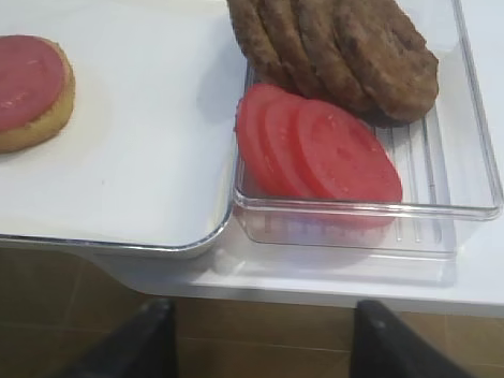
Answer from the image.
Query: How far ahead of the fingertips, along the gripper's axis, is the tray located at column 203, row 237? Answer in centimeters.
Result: 14.7
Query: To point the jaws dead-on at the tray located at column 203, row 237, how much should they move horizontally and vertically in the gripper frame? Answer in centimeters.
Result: left 3.2, down 3.5
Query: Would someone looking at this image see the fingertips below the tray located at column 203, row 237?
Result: yes
